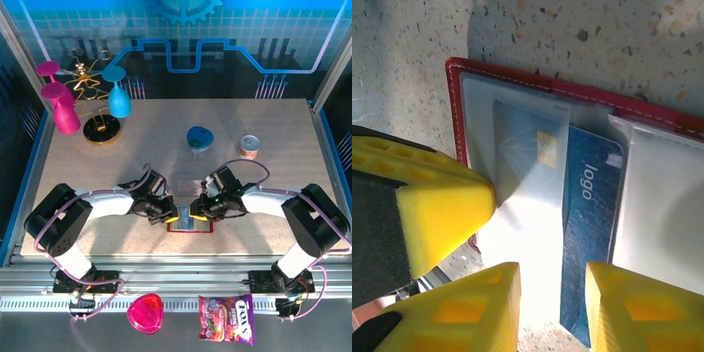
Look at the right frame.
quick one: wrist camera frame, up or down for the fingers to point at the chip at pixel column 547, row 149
up

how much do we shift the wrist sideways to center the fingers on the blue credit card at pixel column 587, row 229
right: 0.4 inches

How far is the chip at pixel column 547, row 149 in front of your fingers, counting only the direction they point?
0.9 inches

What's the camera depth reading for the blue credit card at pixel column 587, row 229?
4.0 inches

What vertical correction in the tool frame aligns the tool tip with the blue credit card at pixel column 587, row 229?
up: 0.3 inches

